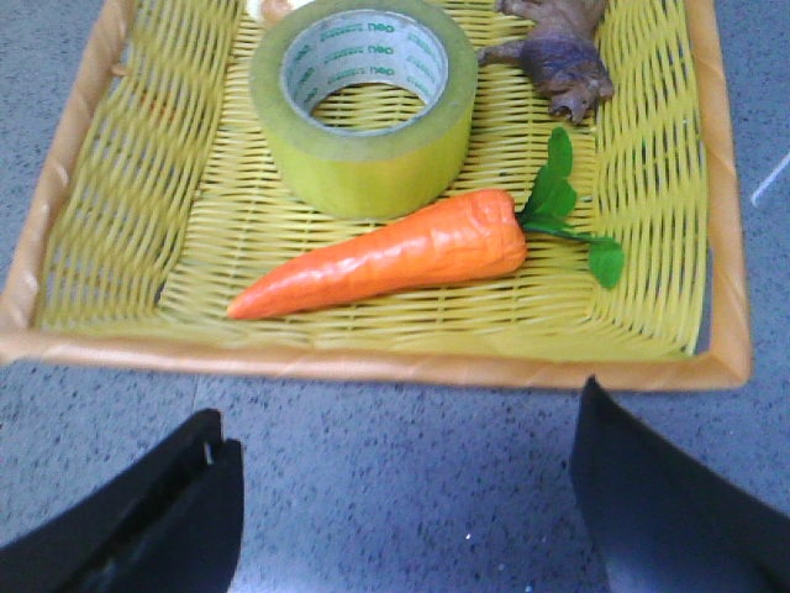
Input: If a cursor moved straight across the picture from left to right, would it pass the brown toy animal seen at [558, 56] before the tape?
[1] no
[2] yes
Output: [1]
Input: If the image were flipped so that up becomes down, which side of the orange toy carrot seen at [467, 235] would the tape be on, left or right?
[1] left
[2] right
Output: [1]
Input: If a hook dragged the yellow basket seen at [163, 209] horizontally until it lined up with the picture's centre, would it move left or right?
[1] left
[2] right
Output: [2]
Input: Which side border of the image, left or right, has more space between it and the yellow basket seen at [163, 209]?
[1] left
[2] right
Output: [2]
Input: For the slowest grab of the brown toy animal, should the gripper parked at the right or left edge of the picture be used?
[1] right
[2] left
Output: [2]
